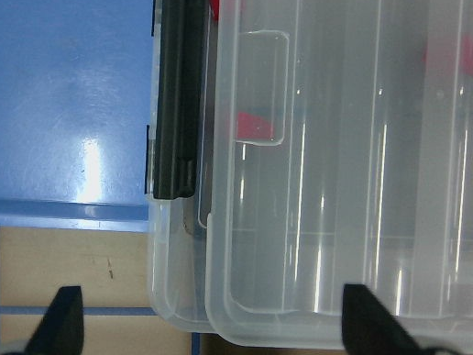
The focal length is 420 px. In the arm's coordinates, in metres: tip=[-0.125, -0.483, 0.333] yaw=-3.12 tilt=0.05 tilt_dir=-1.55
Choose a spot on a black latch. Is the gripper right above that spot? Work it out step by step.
Black latch: at (184, 5)
Going straight down, the gripper lands at: (197, 196)
Offset right in the image ≈ -0.009 m
Offset up in the image ≈ 0.146 m
Image right, in the arm's axes = (cos(yaw), sin(yaw)) = (cos(-3.12), sin(-3.12)) = (-1.000, -0.022)
Image up, in the arm's axes = (-sin(yaw), cos(yaw)) = (0.022, -1.000)
Move = offset right × image right + offset up × image up = -0.009 × (-1.000, -0.022) + 0.146 × (0.022, -1.000) = (0.012, -0.146) m
Goal = tip + move = (-0.125, -0.483) + (0.012, -0.146) = (-0.113, -0.629) m
Length of the move = √(0.012² + (-0.146)²) = 0.146 m
Lined up (within 0.02 m)? 0.146 ≥ 0.02, so no
